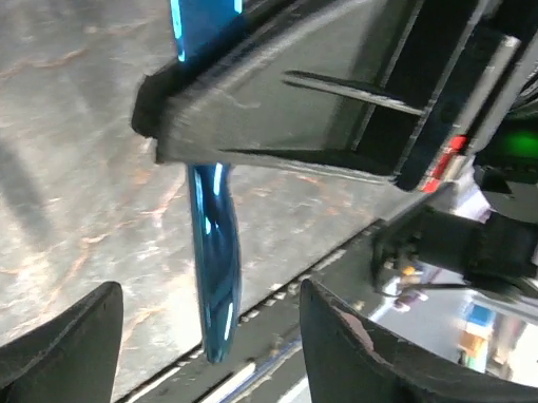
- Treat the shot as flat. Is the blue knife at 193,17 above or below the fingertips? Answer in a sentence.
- The blue knife at 193,17 appears above the fingertips in the shot.
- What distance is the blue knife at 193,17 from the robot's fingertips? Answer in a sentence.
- The gap between the jaw tips and the blue knife at 193,17 is about 8.1cm.
